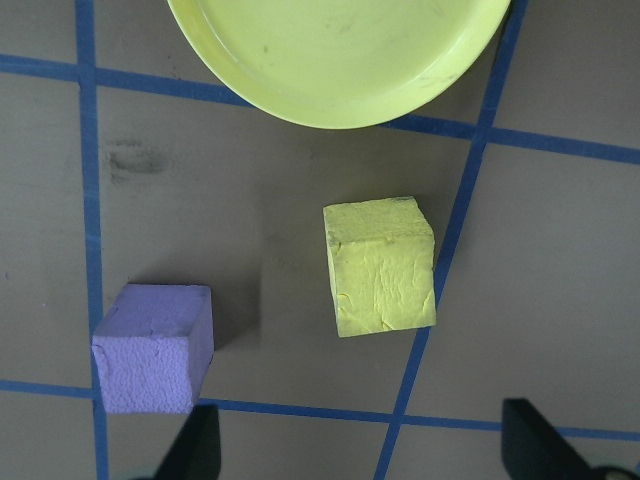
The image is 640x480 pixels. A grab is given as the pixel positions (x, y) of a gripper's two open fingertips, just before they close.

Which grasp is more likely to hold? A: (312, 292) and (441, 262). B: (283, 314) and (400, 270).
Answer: A

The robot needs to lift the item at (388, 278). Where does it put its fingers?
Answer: [[314, 270], [439, 255]]

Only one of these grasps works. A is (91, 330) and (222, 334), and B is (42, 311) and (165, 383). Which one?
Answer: A

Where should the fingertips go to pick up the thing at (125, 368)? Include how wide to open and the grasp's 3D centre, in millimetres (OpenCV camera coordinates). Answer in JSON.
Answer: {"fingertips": [[101, 303], [212, 382]], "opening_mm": 90, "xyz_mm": [-107, 68, 301]}

